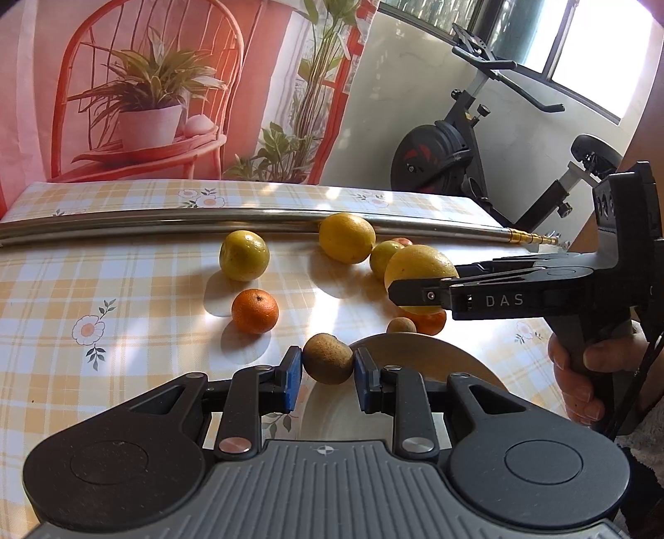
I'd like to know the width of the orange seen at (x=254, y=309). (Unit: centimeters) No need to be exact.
4 cm.
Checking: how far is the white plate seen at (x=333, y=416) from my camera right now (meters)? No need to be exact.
0.20 m.
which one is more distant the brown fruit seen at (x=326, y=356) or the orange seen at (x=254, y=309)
The orange.
